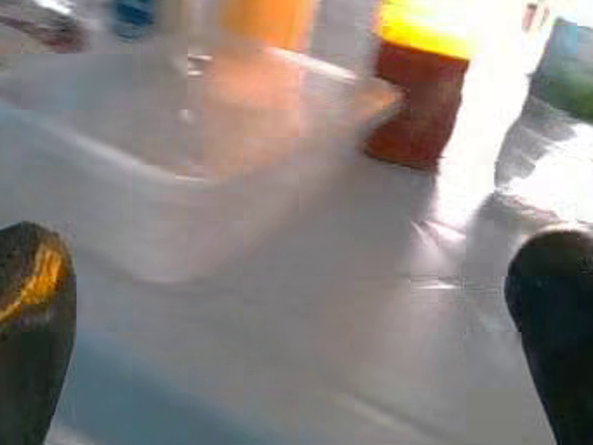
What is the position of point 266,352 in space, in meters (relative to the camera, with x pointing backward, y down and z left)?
(-0.217, 0.040, 0.009)

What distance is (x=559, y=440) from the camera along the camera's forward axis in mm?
91

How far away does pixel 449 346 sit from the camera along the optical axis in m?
0.24

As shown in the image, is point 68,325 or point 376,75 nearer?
point 68,325

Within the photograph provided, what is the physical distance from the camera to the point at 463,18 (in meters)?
0.36

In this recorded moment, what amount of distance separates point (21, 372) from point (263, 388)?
13.2 centimetres

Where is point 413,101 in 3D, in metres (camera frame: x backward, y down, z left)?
(-0.376, -0.063, -0.060)

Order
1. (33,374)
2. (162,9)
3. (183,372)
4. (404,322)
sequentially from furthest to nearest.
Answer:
(162,9) > (404,322) > (183,372) > (33,374)

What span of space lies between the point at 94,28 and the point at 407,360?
12.53 inches

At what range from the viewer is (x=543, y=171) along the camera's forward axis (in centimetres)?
36.2

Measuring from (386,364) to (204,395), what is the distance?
0.199 feet

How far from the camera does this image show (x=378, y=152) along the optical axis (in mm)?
380

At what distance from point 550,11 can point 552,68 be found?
2.6 cm

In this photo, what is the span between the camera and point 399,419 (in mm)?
203

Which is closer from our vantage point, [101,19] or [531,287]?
[531,287]

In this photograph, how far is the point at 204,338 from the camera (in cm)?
21.7

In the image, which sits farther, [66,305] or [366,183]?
[366,183]

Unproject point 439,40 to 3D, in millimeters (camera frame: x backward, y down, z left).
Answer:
(-363, -91, -71)

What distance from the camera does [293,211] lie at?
30.2cm

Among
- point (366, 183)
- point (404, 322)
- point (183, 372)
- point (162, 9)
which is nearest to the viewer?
point (183, 372)

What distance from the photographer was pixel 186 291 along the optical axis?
0.24m

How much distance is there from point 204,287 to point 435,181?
0.539ft

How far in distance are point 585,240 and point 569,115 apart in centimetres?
27.5
